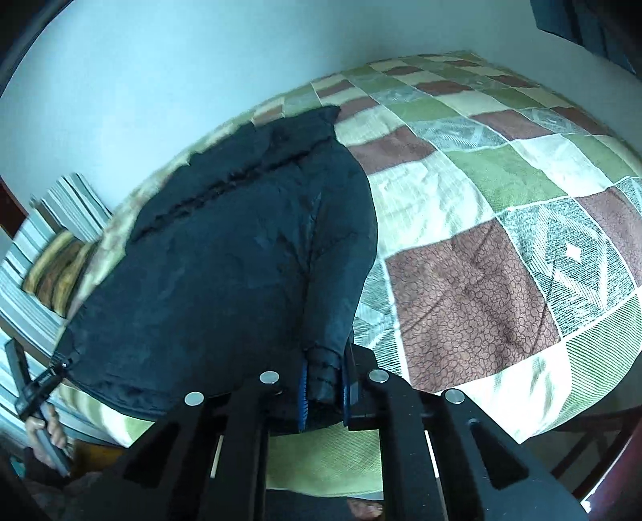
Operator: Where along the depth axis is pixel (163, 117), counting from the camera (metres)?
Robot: I'd say 0.708 m.
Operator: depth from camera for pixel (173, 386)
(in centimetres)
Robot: About 16.4 cm from the camera.
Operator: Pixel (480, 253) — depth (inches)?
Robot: Around 5.8 in.
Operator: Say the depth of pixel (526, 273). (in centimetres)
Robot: Somewhere near 12.2 cm.
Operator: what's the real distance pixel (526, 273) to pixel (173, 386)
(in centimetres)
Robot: roughly 28.2 cm
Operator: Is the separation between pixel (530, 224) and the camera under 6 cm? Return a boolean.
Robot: False
